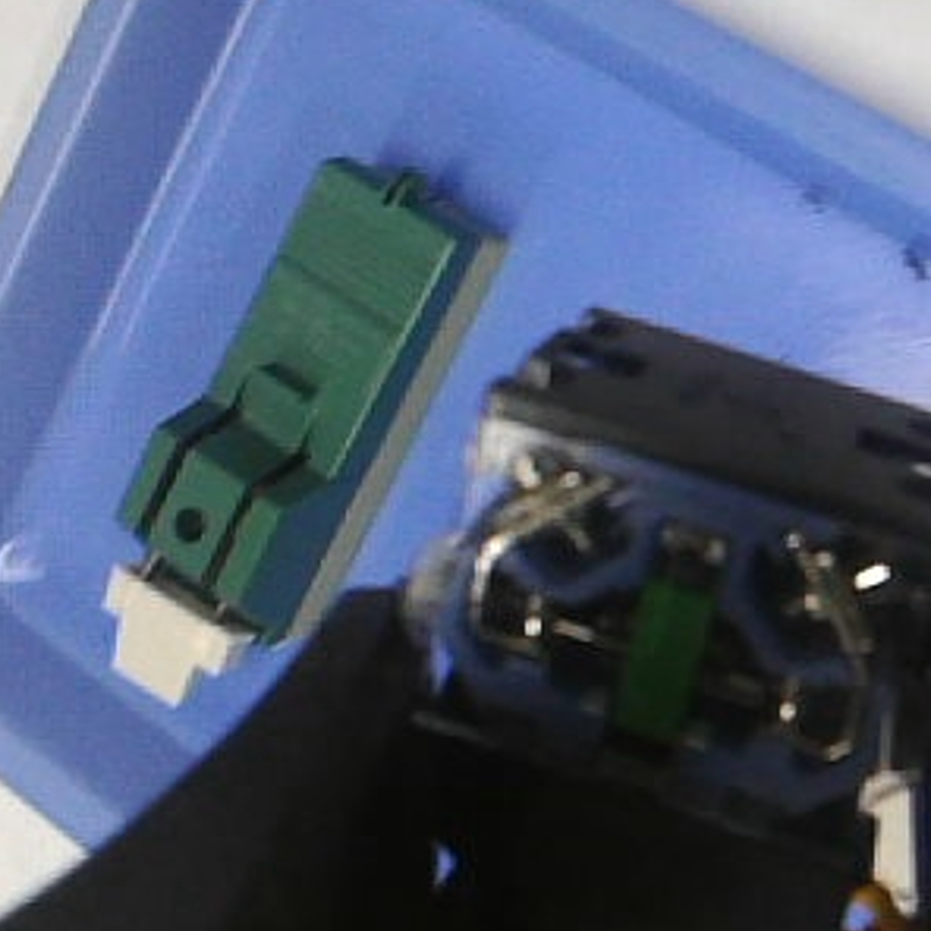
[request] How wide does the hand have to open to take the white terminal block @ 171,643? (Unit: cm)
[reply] Width-wise, the white terminal block @ 171,643 comes in at 3.3 cm.
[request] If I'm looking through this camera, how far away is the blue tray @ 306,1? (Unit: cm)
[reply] In this image, the depth of the blue tray @ 306,1 is roughly 40.8 cm.
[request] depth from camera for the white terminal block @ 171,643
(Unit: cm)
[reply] In this image, the depth of the white terminal block @ 171,643 is roughly 38.3 cm.
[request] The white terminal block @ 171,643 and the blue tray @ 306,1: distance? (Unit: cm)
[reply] The Euclidean distance from the white terminal block @ 171,643 to the blue tray @ 306,1 measures 16.8 cm.
